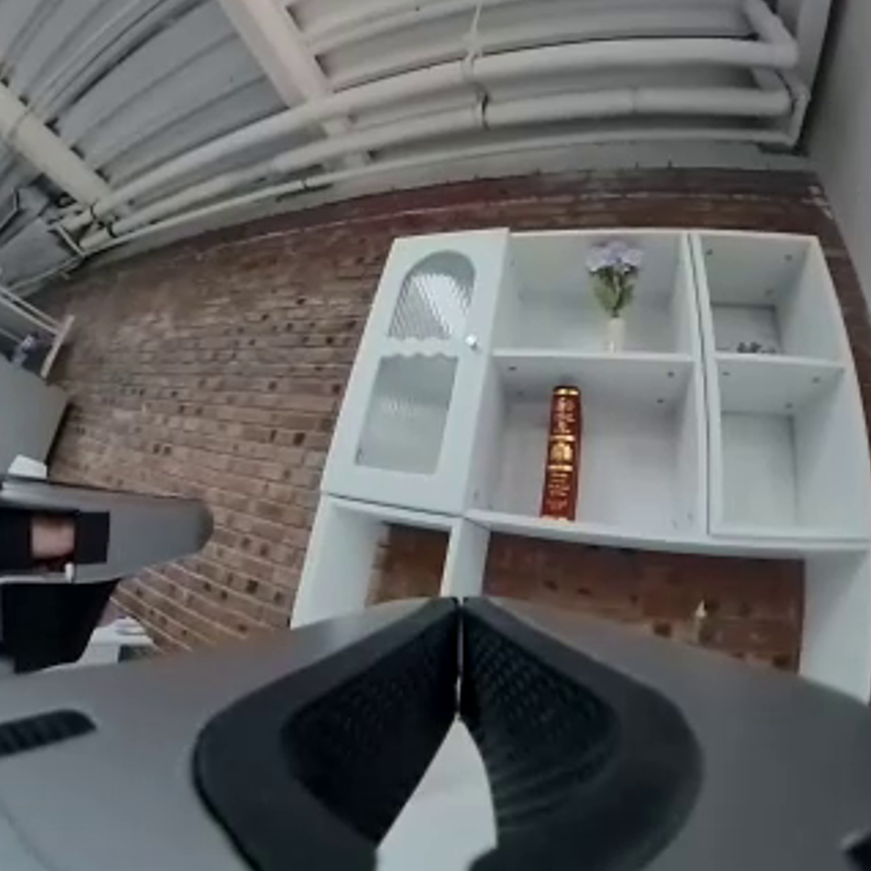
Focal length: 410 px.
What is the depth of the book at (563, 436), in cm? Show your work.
Actual size ≈ 25.5 cm
Opposite edges: (557, 519), (568, 388)
Apparent size = √((568 - 557)² + (519 - 388)²) = 131 px
Distance from the camera = focal length × actual size / apparent size = 410 × 25.5 / 131 = 79.8 cm
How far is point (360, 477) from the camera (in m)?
0.773
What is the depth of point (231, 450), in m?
1.342
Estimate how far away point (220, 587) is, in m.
1.134
